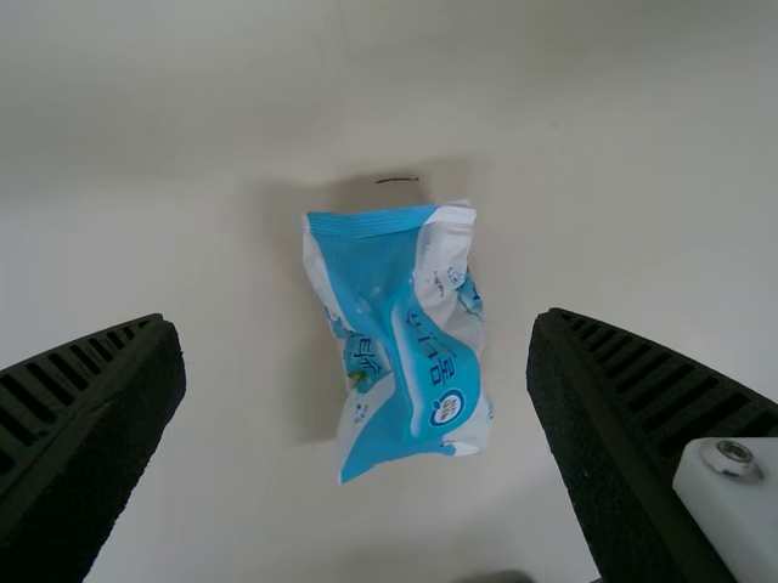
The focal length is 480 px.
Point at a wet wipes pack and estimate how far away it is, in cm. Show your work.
Location: (387, 270)
Opposite edges: (387, 210), (408, 454)
Size in pixels = sqrt((408 - 387)^2 + (454 - 210)^2) = 245 px
True size ≈ 11.2 cm
Depth = focal length * true size / size in pixels = 480 * 11.2 / 245 = 21.9 cm
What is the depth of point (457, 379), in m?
0.210
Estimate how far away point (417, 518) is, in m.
0.277
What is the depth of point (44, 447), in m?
0.072
